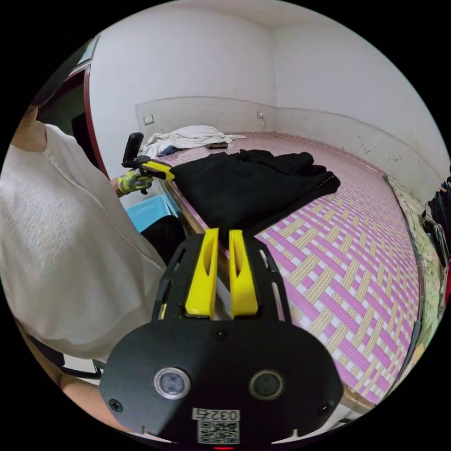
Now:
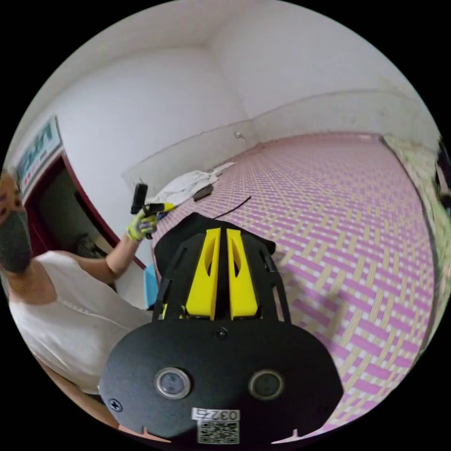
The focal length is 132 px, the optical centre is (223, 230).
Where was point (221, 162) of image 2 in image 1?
[235, 132]
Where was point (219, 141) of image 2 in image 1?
[240, 113]
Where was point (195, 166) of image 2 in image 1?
[209, 124]
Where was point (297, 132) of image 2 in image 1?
[313, 137]
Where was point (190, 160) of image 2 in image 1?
[206, 118]
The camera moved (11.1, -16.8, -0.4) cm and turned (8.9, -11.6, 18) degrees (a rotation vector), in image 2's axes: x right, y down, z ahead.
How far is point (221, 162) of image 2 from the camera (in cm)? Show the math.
Match in image 1: (235, 132)
Lens distortion: too large to triangulate
Depth by eye ~ 158.3 cm
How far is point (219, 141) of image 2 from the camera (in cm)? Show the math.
Match in image 1: (240, 113)
Lens distortion: too large to triangulate
Depth by eye ~ 147.1 cm
